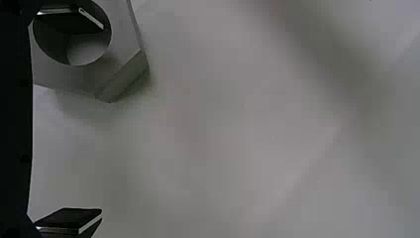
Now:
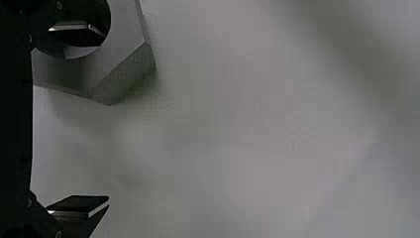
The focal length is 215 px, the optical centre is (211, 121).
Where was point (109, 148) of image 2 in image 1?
[111, 141]
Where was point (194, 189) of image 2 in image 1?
[187, 174]
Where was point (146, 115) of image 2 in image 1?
[142, 111]
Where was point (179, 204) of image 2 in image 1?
[175, 188]
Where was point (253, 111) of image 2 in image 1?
[237, 105]
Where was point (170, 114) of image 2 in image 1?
[164, 109]
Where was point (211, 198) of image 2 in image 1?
[202, 182]
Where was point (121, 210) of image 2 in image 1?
[124, 195]
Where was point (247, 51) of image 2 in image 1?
[231, 51]
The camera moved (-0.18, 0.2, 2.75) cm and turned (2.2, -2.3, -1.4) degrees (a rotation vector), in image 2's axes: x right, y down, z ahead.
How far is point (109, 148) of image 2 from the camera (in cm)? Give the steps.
Match in image 1: (111, 141)
Lens distortion: small
With the camera's turn undone = (111, 141) rotated by (-2.2, 2.3, 1.4) degrees = (120, 147)
Shift in x = 120 - 109 = 11 px
Pixels from centre = 120 - 211 = -91 px
Depth = (focal length · move right - pixels from centre · move ahead) / shift = (215 · (-0.18) - (-91) · 2.75) / 11 = (-38.7 - (-250.25)) / 11 = 211.55 / 11 = 19.2 cm
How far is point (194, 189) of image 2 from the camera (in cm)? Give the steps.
Match in image 1: (187, 174)
Lens distortion: small
With the camera's turn undone = (187, 174) rotated by (-2.2, 2.3, 1.4) degrees = (194, 182)
Shift in y = 182 - 189 = -7 px, too small to triangulate
Depth by eye ≈ 19.3 cm
